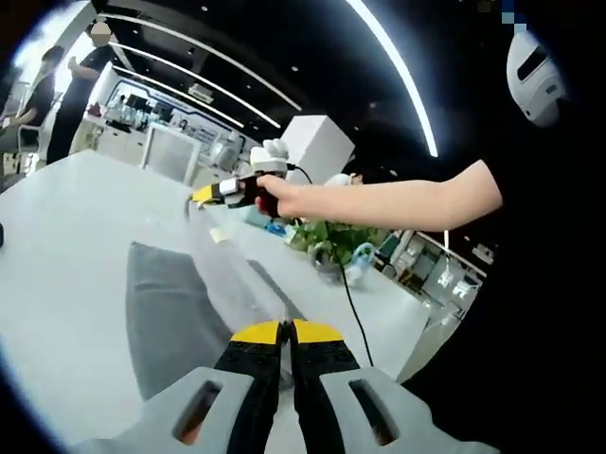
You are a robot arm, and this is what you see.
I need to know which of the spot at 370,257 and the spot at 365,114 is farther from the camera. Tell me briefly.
My answer is the spot at 365,114.
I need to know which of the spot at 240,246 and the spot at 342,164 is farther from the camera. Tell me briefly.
My answer is the spot at 342,164.
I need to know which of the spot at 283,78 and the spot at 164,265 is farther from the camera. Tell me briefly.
My answer is the spot at 283,78.
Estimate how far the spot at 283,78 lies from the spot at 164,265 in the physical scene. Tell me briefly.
Best guess: 12.0 ft.
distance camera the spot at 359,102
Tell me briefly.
Maybe 8.2 ft.
